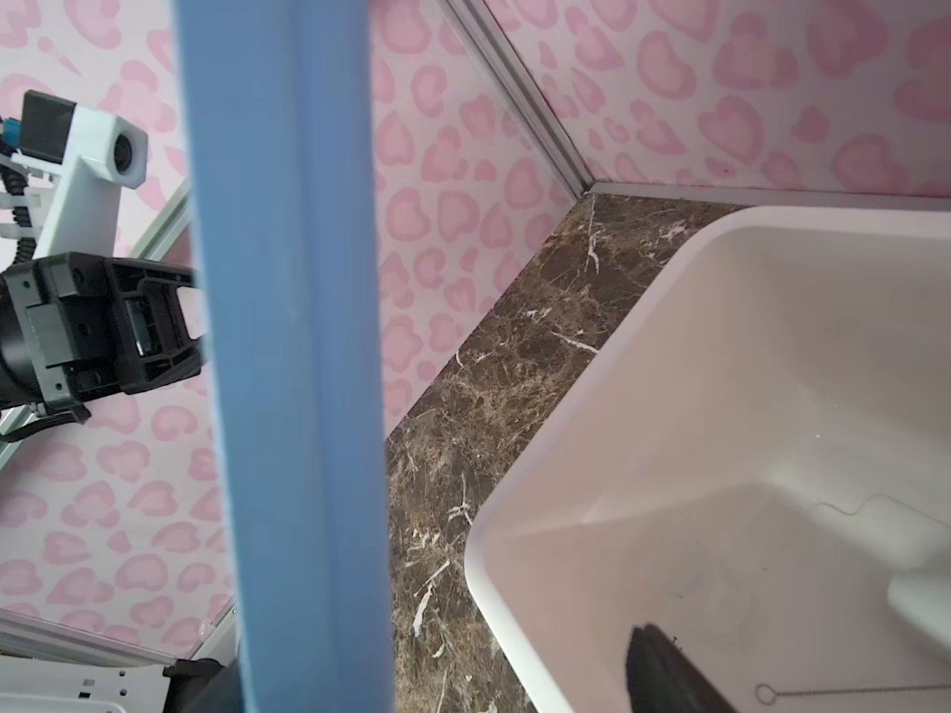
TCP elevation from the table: 0.278 m
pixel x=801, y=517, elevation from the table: 0.000 m
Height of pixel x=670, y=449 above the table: 0.101 m
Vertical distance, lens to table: 0.354 m
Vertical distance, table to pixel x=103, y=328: 0.362 m
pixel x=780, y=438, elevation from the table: 0.024 m
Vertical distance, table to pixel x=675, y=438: 0.103 m
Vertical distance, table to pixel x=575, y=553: 0.110 m
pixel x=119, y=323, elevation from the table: 0.358 m
